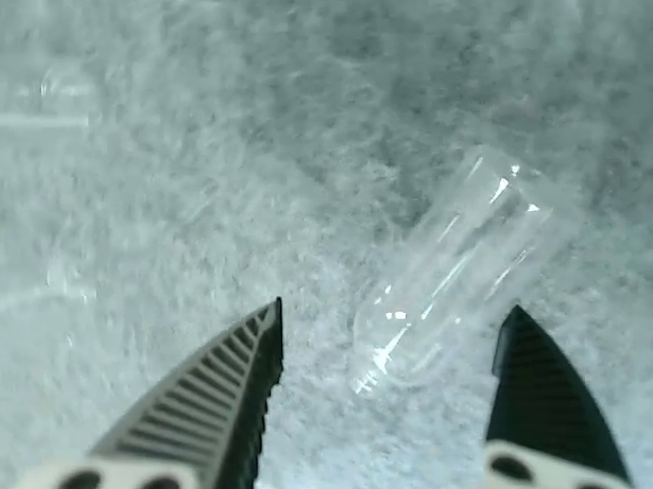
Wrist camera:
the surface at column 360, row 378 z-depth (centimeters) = 21.0
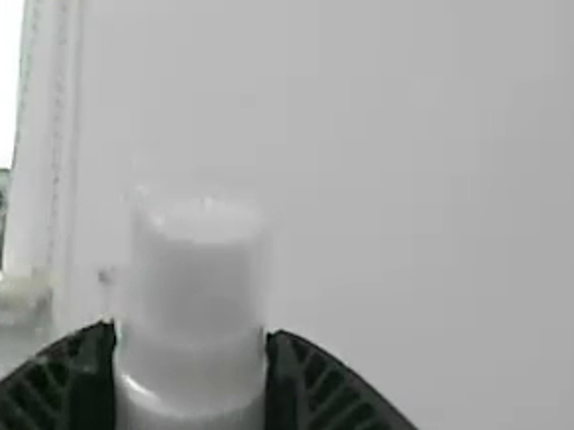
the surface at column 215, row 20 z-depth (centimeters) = 62.9
